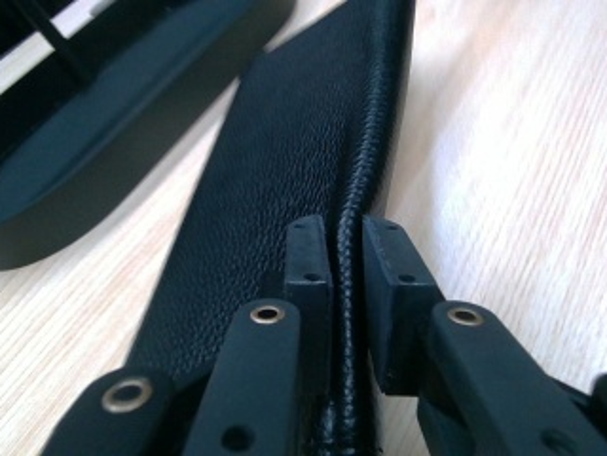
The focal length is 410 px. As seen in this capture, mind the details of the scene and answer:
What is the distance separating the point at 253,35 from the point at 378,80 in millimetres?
136

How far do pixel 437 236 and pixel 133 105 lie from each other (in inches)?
9.20

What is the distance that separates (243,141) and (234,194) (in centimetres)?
3.3

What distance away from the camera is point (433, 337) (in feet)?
0.23

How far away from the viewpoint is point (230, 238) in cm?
15.2

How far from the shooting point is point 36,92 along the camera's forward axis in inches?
11.93

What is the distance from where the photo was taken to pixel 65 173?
26.3 centimetres

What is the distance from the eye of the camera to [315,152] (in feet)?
0.52

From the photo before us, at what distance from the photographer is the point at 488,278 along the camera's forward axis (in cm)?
13.5

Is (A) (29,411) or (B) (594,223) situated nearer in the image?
(B) (594,223)

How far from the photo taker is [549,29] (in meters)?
0.20

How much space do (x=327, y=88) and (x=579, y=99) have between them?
0.10m

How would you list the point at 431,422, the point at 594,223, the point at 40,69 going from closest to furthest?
the point at 431,422
the point at 594,223
the point at 40,69

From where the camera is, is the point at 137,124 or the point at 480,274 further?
the point at 137,124

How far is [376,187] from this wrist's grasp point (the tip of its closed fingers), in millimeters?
25

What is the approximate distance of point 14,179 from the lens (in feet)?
0.92

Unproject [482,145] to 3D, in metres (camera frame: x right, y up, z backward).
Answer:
(0.073, 0.034, -0.167)

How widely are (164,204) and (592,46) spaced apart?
0.696 feet

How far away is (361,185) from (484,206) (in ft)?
0.19

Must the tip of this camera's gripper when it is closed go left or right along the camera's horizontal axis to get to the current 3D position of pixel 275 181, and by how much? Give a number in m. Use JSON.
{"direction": "left", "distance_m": 0.020}

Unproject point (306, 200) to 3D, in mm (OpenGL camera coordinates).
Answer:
(1, 9, -140)

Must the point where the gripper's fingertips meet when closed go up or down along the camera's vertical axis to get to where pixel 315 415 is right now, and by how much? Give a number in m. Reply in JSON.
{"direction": "down", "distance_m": 0.029}

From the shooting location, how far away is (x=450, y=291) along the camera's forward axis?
136 millimetres

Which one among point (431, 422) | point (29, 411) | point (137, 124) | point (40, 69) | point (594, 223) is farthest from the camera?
point (40, 69)

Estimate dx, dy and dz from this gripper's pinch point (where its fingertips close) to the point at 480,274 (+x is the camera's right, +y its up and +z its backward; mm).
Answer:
(50, -8, -23)

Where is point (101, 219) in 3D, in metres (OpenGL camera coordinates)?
(-0.108, 0.005, -0.218)
